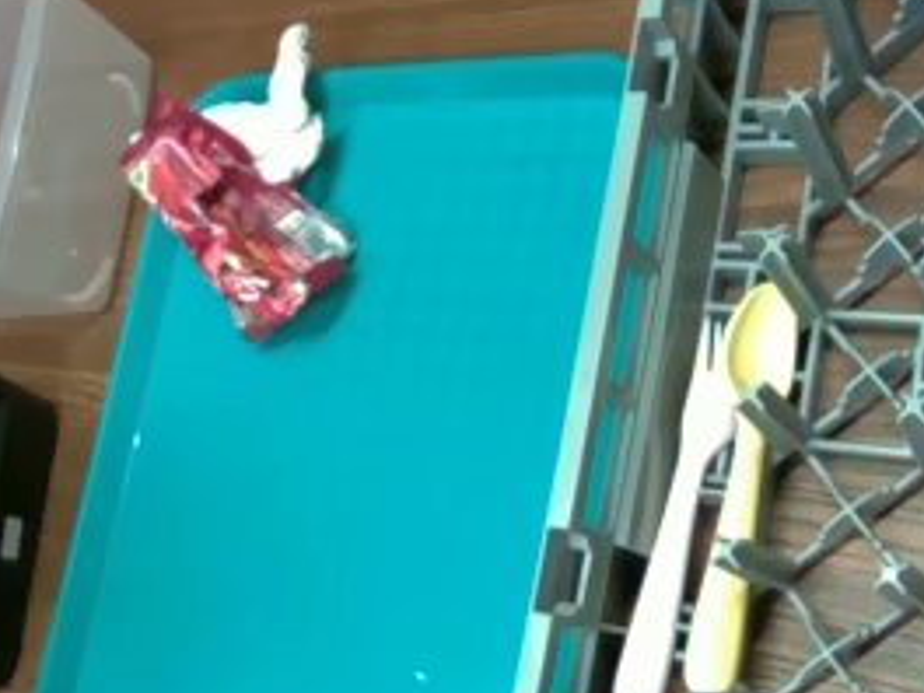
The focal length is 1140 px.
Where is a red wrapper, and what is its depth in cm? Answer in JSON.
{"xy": [267, 246], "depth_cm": 55.3}
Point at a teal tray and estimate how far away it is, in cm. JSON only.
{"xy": [292, 614], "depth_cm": 55.2}
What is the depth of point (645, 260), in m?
0.425
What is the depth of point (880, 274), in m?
0.444
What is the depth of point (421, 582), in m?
0.522
